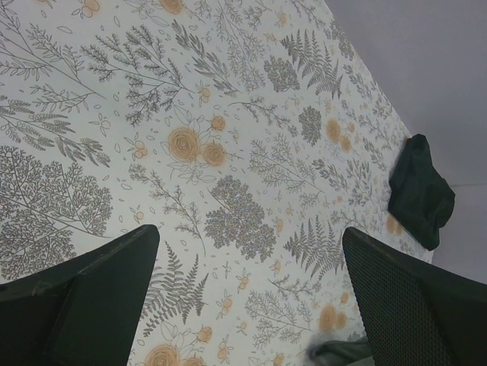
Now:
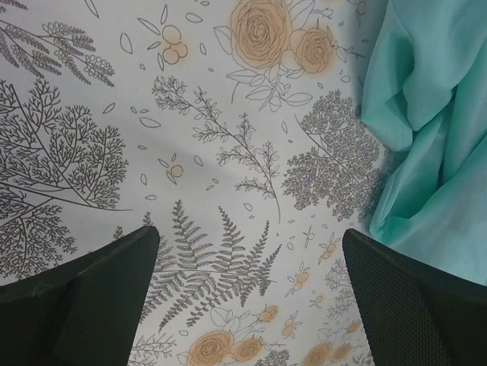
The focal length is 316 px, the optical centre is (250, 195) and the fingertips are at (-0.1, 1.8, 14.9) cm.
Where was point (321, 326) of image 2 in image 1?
[250, 355]
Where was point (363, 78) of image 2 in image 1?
[244, 169]
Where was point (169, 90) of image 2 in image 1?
[137, 170]
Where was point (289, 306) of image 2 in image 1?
[221, 329]
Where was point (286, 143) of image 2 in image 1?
[203, 203]
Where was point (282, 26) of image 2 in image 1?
[195, 142]
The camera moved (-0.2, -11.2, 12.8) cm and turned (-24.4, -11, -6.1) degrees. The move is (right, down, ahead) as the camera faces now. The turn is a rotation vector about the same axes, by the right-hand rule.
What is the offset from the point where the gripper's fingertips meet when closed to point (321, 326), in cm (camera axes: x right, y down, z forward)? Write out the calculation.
In image 1: (250, 355)
Lens distortion: small
Without the rotation = (250, 355) rotated by (24.4, 11, 6.1) degrees = (300, 212)
Parallax in y = 212 - 326 = -114 px
Pixels from centre = 212 - 195 = 17 px
Depth = (focal length * move down - pixels from centre * move ahead) / parallax = (316 * (-11.2) - 17 * 12.8) / (-114) = (-3539.2 - 217.6) / (-114) = -3756.8 / (-114) = 33.0 cm
Right of the camera = (x - centre x) * depth / focal length = (321 - 250) * 33.0 / 316 = 7.4 cm
Down from the camera = (y - centre y) * depth / focal length = (326 - 195) * 33.0 / 316 = 13.7 cm
Offset = (right, down, depth) - fingertips = (7.4, 13.7, 33.0) - (-0.1, 1.8, 14.9) = (7.5, 11.9, 18.1) cm
If I closed now, would that point be between the fingertips? no
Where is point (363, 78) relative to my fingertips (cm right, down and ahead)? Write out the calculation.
In image 1: (244, 169)
Lens distortion: small
Without the rotation = (244, 169) rotated by (24.4, 11, 6.1) degrees = (321, 20)
Parallax in y = 20 - 78 = -58 px
Pixels from centre = 20 - 195 = -175 px
Depth = (focal length * move down - pixels from centre * move ahead) / parallax = (316 * (-11.2) - (-175) * 12.8) / (-58) = (-3539.2 - (-2240)) / (-58) = -1299.2 / (-58) = 22.4 cm
Right of the camera = (x - centre x) * depth / focal length = (363 - 250) * 22.4 / 316 = 8.0 cm
Down from the camera = (y - centre y) * depth / focal length = (78 - 195) * 22.4 / 316 = -8.3 cm
Offset = (right, down, depth) - fingertips = (8.0, -8.3, 22.4) - (-0.1, 1.8, 14.9) = (8.1, -10.1, 7.5) cm
If I closed now, would that point be between the fingertips? no
